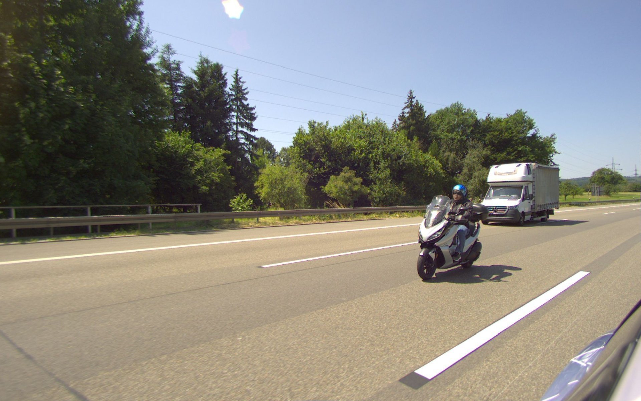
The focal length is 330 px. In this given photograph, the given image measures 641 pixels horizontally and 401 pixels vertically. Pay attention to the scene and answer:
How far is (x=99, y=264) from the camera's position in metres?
7.38

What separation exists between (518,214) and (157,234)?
54.9 feet

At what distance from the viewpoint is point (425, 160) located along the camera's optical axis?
3536cm

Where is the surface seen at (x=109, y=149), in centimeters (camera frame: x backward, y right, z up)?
(-1549, -966, 210)

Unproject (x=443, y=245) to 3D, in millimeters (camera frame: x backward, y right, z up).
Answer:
(-6366, 2443, -902)

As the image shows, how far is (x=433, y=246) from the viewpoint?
6.51 m

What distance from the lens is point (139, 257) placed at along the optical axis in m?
8.16

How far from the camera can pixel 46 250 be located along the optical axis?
9313mm

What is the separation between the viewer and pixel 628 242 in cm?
1073

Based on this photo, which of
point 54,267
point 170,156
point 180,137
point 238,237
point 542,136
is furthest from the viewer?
point 542,136

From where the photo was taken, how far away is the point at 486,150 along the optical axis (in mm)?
52108

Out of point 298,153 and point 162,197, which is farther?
point 298,153

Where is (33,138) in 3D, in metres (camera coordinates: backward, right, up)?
(-12.70, -10.84, 2.15)

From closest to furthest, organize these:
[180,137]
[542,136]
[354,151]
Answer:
1. [180,137]
2. [354,151]
3. [542,136]

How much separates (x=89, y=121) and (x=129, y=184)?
303cm

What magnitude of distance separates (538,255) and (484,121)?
5421 centimetres

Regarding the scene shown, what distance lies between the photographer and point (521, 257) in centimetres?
804

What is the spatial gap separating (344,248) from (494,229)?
9.10m

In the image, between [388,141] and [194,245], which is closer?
[194,245]

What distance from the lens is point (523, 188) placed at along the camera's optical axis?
18089 mm

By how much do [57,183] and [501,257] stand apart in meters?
15.5

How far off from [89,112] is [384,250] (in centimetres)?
1371

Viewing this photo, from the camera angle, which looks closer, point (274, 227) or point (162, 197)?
point (274, 227)
